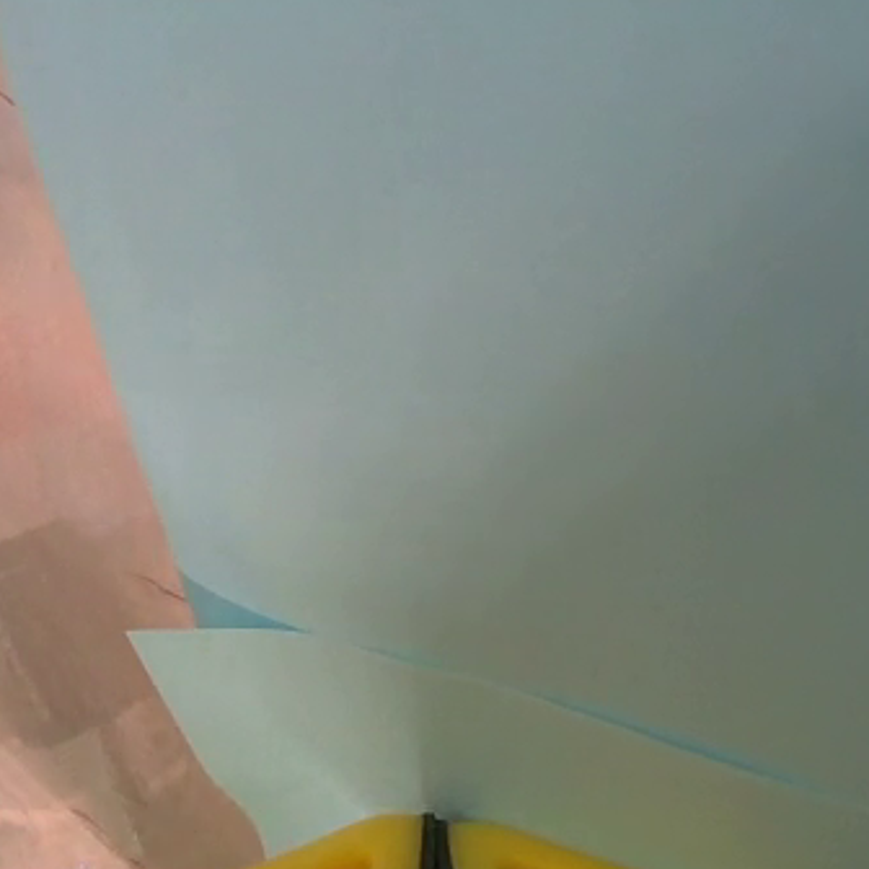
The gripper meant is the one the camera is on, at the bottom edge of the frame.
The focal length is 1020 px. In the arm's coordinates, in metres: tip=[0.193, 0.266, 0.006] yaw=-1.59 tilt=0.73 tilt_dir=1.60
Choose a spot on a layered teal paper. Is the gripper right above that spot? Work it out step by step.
Layered teal paper: at (324, 735)
Spot straight below the gripper: (459, 853)
Offset right in the image ≈ -0.017 m
Offset up in the image ≈ 0.005 m
Image right, in the arm's axes = (cos(yaw), sin(yaw)) = (cos(-1.59), sin(-1.59)) = (-0.019, -1.000)
Image up, in the arm's axes = (-sin(yaw), cos(yaw)) = (1.000, -0.019)
Move = offset right · image right + offset up · image up = -0.017 · (-0.019, -1.000) + 0.005 · (1.000, -0.019) = (0.005, 0.017) m
New position = tip + move = (0.193, 0.266) + (0.005, 0.017) = (0.198, 0.283) m
Distance to move = √(0.005² + 0.017²) = 0.018 m
Lined up (within 0.02 m)? 0.018 < 0.02, so yes
